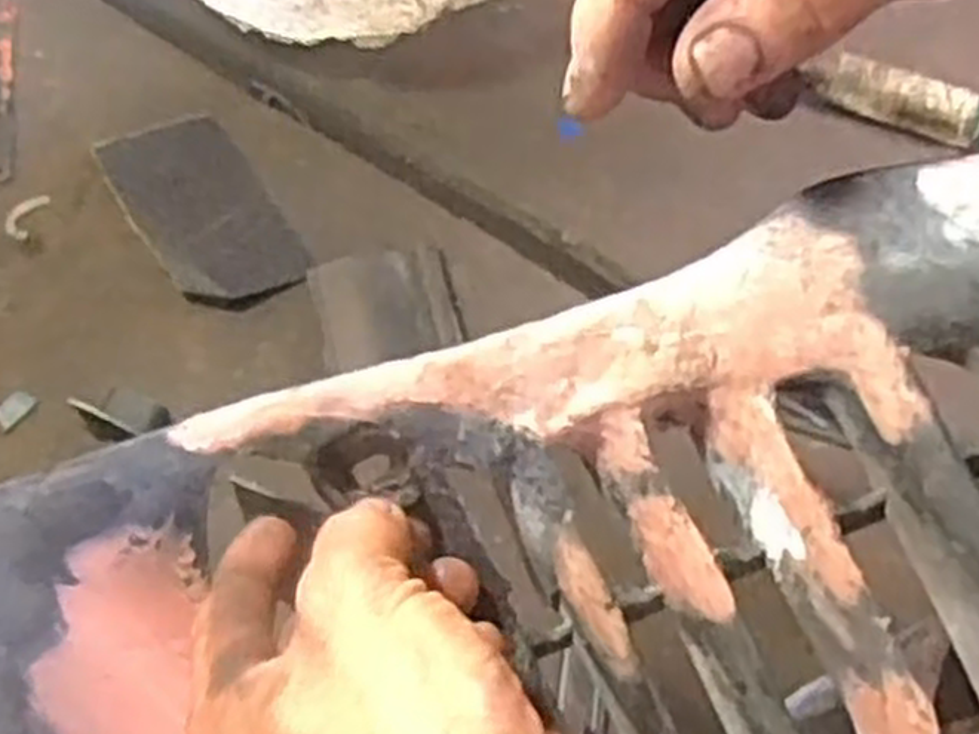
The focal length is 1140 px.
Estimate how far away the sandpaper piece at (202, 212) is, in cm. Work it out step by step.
Edges: (148, 129), (262, 298)
Physical size ≈ 10.4 cm
Size in pixels = √((262 − 148)² + (298 − 129)²) = 204 px
Depth = focal length × physical size ÷ size in pixels = 1140 × 10.4 ÷ 204 = 58.1 cm
